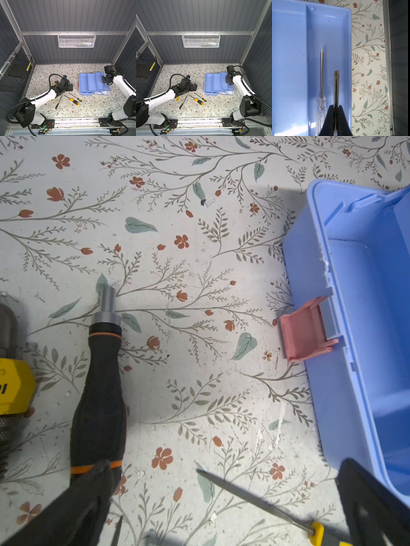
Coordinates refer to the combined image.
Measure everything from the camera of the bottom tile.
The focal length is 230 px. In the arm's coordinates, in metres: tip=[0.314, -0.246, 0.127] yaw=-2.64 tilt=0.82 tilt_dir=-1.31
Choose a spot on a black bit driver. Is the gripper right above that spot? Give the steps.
Black bit driver: pixel (101, 402)
Going straight down, the gripper lands at: (189, 448)
Error right in the image ~ -0.068 m
Error up in the image ~ 0.033 m
Image right, in the arm's axes = (cos(yaw), sin(yaw)) = (cos(-2.64), sin(-2.64)) = (-0.877, -0.481)
Image up, in the arm's axes = (-sin(yaw), cos(yaw)) = (0.481, -0.877)
Move = error right * image right + error up * image up = -0.068 * (-0.877, -0.481) + 0.033 * (0.481, -0.877) = (0.076, 0.004) m
New position = tip + move = (0.314, -0.246) + (0.076, 0.004) = (0.390, -0.242) m
Length of the move = sqrt(0.076**2 + 0.004**2) = 0.076 m
Lined up (within 0.02 m)? 0.076 >= 0.02, so no
